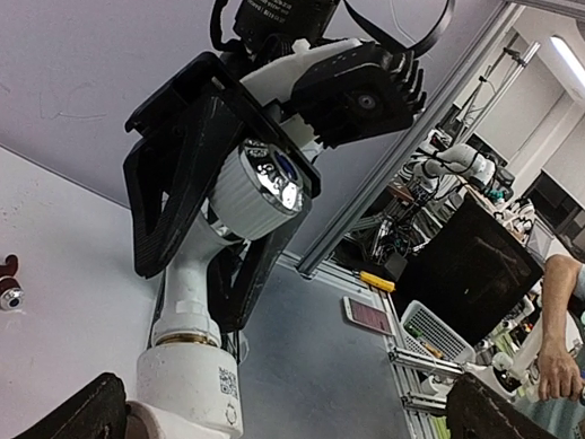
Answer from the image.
Point (x=468, y=218) sits 1521 mm from the camera.
From the lens, point (x=85, y=35) is about 539 mm away.
Measured in 3D, the distance from point (x=40, y=229) to point (x=468, y=218) is 1519 mm.
